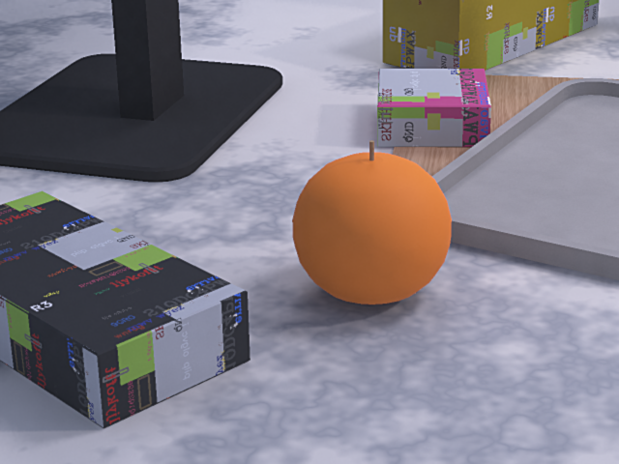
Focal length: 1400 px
Compute the depth of the box @ (x=109, y=312) in camera coordinates. Report lengths in meters. Just the number.
Answer:
0.647
Estimate the camera's range to the spot at pixel (x=483, y=188). Report lengths in meters. Just the number.
Answer:
0.862
How much distance separates the camera from the spot at pixel (x=596, y=227) in meters? Just the number.
Answer:
0.806
Which is farther out, the spot at pixel (x=353, y=54) or the spot at pixel (x=553, y=204)?
Answer:
spot at pixel (x=353, y=54)
Is the spot at pixel (x=474, y=166) nearer to the camera than the spot at pixel (x=144, y=367), or the other way round?
Answer:
spot at pixel (x=144, y=367)
If I drew a straight line from the box @ (x=109, y=312) to the spot at pixel (x=483, y=188), how long would it be in meters? Just the number.
Answer:
0.300
What's the camera depth reading for the spot at pixel (x=213, y=262) in meters? Just the number.
Answer:
0.783
